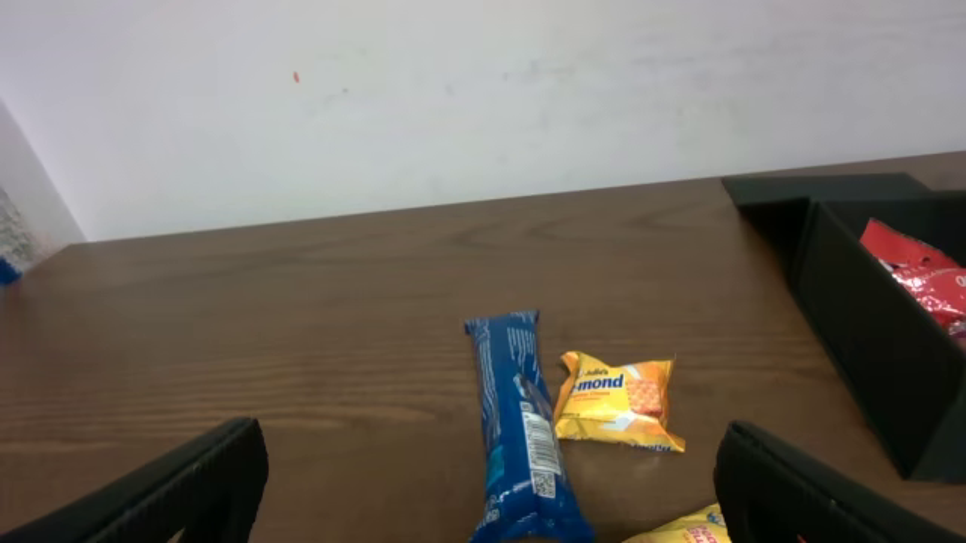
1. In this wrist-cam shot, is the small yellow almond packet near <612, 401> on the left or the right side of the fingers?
Right.
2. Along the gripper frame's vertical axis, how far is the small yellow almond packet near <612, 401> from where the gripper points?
11.6 centimeters down.
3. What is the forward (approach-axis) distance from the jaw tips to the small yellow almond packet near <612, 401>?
14.7 centimeters.
